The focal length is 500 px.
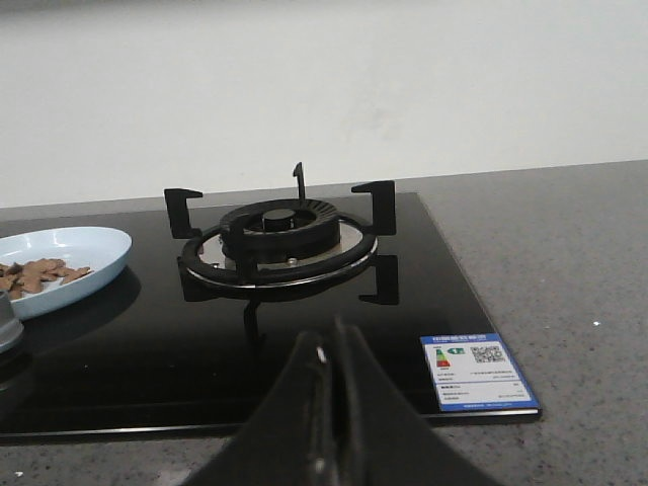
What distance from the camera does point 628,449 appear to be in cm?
21.6

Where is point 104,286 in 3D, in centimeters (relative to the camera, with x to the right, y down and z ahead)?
(-18.0, 4.6, 41.9)

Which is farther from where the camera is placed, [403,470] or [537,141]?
[537,141]

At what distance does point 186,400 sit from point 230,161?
50.3 centimetres

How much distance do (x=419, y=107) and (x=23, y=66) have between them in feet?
1.784

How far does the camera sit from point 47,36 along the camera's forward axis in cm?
67.0

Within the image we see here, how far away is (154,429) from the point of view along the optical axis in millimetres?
247

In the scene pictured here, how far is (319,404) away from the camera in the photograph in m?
0.082

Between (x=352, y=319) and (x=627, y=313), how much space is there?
0.577 ft

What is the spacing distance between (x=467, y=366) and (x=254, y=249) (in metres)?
0.202

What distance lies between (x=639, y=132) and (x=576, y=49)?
154 millimetres

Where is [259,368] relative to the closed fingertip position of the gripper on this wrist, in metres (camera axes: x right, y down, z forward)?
(-0.038, 0.047, 0.171)

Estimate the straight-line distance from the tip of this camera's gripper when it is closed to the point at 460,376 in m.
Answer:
0.168

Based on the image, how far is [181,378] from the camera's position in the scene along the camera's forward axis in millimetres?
285

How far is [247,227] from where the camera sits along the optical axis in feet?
1.509

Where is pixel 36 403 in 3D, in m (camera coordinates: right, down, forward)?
(-0.155, 0.094, 0.275)

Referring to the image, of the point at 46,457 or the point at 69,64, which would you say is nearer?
the point at 46,457

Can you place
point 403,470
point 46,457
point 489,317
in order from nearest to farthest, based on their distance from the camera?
1. point 403,470
2. point 46,457
3. point 489,317

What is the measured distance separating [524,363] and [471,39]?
0.512m

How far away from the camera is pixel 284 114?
70.2cm

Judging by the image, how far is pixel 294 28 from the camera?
0.662m

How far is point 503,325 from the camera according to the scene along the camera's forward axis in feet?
1.049

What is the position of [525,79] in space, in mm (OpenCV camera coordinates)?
(278, -206, 681)

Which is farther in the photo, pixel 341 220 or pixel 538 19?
pixel 538 19

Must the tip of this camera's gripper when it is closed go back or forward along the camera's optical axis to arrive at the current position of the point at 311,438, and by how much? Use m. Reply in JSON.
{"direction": "back", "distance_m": 0.045}

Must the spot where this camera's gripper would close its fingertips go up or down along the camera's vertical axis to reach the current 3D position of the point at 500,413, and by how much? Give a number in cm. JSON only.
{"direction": "down", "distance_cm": 5.3}

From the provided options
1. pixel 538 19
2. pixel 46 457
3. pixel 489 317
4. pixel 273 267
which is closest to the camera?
pixel 46 457
